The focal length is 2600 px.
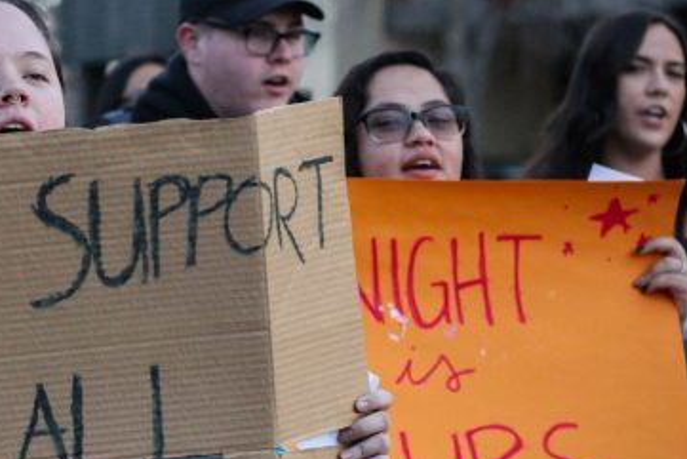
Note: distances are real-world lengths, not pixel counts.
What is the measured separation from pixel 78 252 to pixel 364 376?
0.40m

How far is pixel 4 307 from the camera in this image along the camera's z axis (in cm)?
283

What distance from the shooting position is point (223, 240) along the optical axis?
289 cm

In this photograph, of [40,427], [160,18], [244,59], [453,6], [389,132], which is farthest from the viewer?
[160,18]

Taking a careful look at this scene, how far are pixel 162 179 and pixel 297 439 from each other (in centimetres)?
33

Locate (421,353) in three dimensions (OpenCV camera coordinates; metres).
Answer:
(0.12, 0.19, 4.05)

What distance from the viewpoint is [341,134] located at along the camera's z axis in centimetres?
304

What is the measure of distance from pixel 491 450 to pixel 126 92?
3960mm

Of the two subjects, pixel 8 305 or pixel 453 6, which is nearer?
pixel 8 305

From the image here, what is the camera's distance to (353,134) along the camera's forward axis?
418 centimetres

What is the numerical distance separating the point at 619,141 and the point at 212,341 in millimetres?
2527

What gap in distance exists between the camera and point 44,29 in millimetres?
3205

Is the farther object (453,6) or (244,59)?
(453,6)

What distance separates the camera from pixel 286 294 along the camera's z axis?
2.94m

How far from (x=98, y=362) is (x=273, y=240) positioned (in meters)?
0.25

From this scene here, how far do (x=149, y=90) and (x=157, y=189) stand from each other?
7.31ft

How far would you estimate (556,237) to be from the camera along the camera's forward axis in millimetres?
4174

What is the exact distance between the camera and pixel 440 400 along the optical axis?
13.2 feet

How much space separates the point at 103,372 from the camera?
2834 mm

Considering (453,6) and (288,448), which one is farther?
(453,6)

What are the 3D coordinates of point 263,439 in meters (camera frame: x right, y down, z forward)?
(-0.09, 0.23, 2.88)

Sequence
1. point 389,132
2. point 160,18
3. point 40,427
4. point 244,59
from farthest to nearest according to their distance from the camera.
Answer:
point 160,18 > point 244,59 > point 389,132 > point 40,427

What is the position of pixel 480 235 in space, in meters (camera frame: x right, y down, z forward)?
(0.21, 0.01, 4.11)
